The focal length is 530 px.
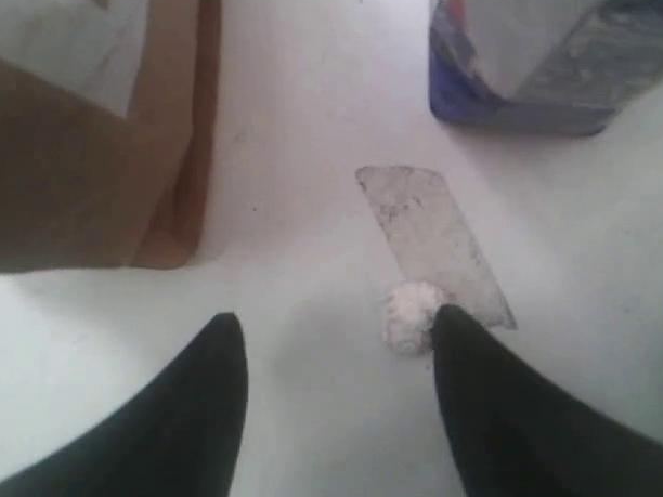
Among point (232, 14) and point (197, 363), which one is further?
point (232, 14)

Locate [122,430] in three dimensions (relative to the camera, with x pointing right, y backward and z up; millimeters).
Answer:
(-28, -74, -25)

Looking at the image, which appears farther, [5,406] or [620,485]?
[5,406]

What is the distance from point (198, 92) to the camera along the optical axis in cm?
13.6

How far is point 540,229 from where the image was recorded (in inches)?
5.22

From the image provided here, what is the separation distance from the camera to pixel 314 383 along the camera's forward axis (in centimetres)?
13.5

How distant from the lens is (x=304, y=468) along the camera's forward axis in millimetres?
134

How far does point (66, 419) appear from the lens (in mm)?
139

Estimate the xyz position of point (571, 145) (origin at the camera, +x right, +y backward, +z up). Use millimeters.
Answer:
(59, -133, 26)

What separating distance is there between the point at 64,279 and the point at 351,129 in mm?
85

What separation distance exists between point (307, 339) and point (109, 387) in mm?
52

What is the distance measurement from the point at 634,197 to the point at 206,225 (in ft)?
0.349

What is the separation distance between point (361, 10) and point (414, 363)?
0.091 meters

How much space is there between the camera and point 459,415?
9.3 centimetres

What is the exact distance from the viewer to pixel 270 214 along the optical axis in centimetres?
13.7

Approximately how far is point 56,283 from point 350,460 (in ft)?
0.288

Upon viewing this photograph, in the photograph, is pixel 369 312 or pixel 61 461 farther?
pixel 369 312

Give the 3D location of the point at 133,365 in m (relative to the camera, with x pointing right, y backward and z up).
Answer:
(-0.050, -0.138, -0.030)

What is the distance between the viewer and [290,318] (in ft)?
0.446

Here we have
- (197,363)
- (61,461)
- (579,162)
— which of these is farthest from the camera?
(579,162)

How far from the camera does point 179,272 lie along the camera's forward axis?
0.454 feet

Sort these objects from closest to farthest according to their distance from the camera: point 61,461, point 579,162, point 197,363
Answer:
point 61,461 → point 197,363 → point 579,162

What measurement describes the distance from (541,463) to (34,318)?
0.126 m
